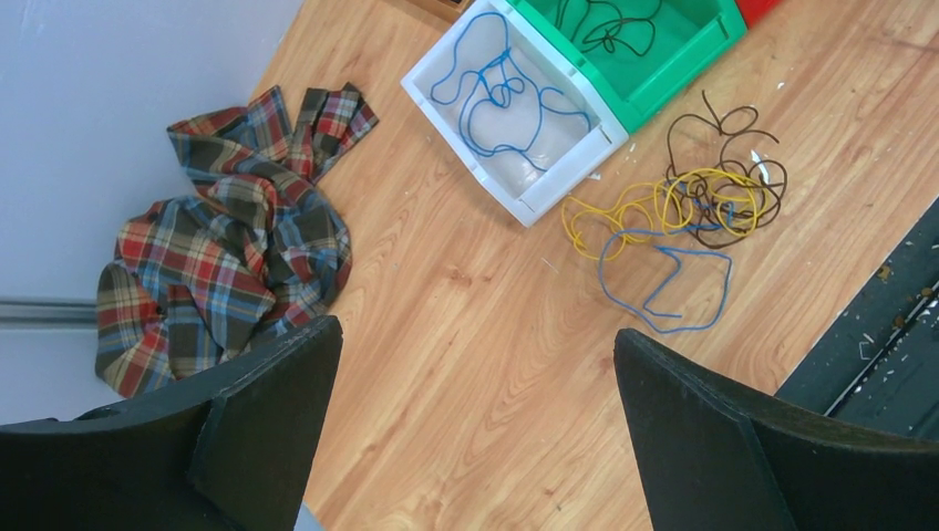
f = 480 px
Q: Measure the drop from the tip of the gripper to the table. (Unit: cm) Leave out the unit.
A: 30.7
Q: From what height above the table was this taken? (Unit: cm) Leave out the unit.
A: 44.5
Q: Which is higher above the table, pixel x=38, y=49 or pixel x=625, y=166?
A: pixel x=38, y=49
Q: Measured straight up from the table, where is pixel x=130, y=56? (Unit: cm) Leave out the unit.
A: 14.7
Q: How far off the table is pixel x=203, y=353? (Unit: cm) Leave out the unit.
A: 5.0
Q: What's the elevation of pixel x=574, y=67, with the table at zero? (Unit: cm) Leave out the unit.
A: 7.8
